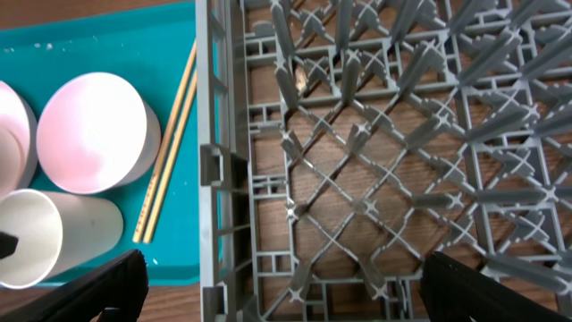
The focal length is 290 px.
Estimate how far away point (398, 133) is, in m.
0.26
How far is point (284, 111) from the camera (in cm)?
28.4
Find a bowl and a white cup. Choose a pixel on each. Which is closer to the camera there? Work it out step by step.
Bowl: at (98, 124), depth ≈ 30.6 cm
White cup: at (66, 226), depth ≈ 22.9 cm
Comparison: 22.9 < 30.6
Closer to the camera: white cup
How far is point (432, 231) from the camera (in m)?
0.26
